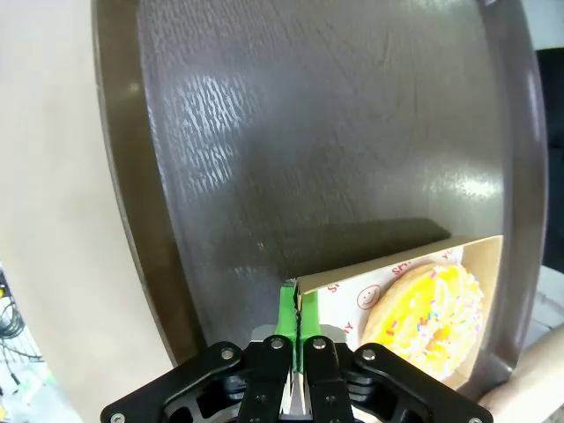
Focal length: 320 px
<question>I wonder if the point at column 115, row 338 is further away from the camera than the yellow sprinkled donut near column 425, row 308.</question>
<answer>Yes.</answer>
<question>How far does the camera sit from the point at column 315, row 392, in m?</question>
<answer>0.078</answer>
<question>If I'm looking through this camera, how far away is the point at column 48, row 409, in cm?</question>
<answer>47.6</answer>
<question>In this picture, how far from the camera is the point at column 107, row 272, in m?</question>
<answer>0.378</answer>
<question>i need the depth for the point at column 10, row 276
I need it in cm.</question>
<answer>35.1</answer>
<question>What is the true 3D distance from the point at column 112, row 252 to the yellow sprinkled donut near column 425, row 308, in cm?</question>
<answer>36.9</answer>
